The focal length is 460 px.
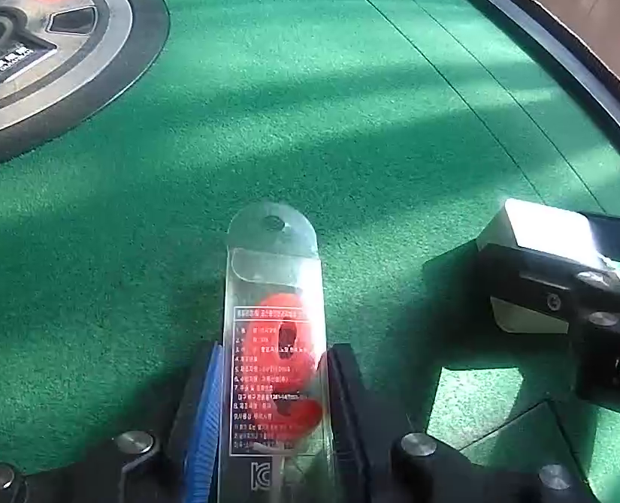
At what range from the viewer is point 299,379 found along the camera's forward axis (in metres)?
0.11

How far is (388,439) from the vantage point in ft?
0.28

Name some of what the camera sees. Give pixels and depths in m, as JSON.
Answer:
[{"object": "adapter", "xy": [542, 236], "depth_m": 0.148}]

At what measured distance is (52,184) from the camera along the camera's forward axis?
15.0 cm

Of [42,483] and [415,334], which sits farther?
[415,334]

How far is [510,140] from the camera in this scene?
0.768 feet

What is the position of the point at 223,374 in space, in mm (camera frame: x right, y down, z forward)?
(-21, 31, 111)

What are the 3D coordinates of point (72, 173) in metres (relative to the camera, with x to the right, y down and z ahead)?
(-0.089, -0.029, 0.155)

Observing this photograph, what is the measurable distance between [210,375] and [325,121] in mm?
138

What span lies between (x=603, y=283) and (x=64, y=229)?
0.552 ft

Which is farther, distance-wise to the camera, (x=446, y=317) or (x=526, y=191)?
(x=526, y=191)

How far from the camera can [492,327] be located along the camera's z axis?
0.526ft

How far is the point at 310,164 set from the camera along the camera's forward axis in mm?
185

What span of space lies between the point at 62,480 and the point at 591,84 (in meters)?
0.40

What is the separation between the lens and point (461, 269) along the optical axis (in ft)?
0.56

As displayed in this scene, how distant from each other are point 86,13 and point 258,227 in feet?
0.63

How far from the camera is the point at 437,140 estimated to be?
0.707 ft

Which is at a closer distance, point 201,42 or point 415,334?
point 415,334
